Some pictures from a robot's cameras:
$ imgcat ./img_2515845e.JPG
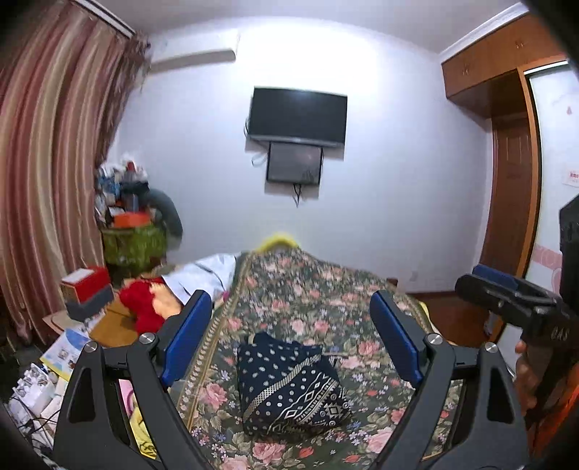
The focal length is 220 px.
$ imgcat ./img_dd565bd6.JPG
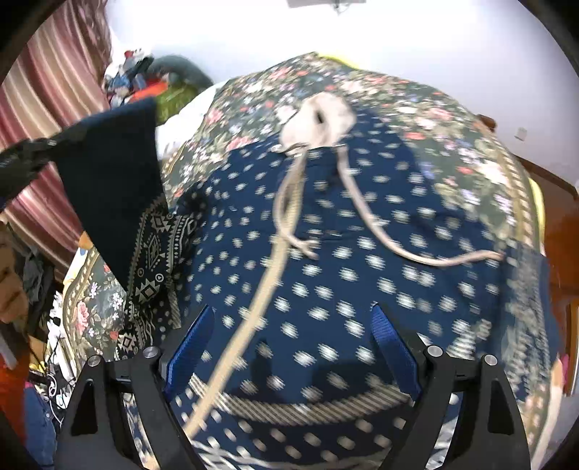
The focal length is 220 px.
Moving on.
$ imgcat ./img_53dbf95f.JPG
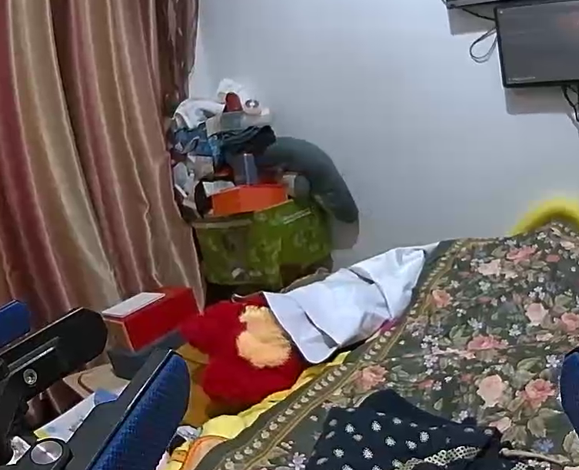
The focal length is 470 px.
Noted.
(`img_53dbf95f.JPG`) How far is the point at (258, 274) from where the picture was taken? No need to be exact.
About 1.91 m.

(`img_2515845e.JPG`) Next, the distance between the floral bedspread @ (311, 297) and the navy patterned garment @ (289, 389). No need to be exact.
About 0.54 m.

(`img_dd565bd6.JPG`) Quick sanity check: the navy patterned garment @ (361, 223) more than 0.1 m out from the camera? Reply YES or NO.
YES.

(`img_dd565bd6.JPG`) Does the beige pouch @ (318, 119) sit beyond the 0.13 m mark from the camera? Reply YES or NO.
YES.

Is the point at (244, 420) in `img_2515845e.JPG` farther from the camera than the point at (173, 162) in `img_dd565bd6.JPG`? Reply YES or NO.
NO.

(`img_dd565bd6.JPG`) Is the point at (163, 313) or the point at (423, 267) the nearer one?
The point at (423, 267).

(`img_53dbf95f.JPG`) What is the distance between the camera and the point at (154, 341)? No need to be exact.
About 1.31 m.

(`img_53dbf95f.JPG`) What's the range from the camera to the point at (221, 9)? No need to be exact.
About 2.25 m.

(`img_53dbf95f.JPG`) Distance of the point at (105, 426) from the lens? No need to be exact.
About 0.08 m.

